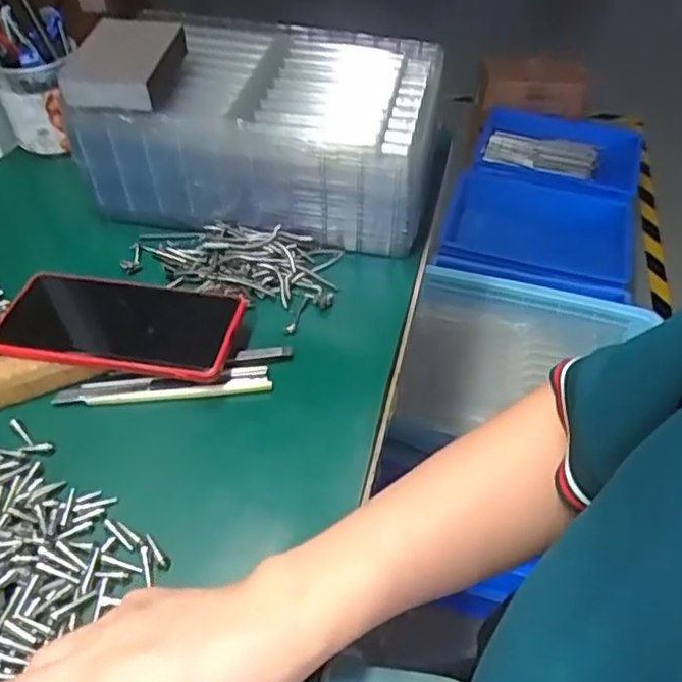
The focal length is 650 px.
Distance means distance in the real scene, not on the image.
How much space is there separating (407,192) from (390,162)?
0.082ft

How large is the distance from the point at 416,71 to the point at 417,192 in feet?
0.403

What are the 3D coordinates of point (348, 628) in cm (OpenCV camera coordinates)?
(0.3, 12.9, 29.0)

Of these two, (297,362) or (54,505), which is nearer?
(54,505)

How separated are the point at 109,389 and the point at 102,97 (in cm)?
21.0

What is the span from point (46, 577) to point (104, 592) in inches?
1.27

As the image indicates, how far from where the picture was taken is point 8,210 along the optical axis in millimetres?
647

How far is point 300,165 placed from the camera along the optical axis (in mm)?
476

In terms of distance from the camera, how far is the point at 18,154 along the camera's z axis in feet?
1.996

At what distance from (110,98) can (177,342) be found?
1.213 ft

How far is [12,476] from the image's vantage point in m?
0.387

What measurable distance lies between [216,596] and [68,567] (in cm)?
10.5

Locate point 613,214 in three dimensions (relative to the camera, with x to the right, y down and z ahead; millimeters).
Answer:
(615, -286, 1472)

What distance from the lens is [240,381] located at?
44.0 centimetres

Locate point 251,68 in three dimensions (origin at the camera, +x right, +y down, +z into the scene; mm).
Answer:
(-72, -217, 521)

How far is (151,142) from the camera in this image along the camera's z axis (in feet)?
1.583

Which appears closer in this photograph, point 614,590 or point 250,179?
point 614,590

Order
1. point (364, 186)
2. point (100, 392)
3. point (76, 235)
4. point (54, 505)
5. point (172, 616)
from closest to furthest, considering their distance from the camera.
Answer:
point (172, 616)
point (54, 505)
point (100, 392)
point (364, 186)
point (76, 235)

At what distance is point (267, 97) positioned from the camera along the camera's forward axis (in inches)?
19.47

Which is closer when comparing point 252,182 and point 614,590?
point 614,590

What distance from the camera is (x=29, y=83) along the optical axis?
554 mm

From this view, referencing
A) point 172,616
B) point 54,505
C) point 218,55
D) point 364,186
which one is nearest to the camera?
point 172,616

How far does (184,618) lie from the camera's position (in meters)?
0.282
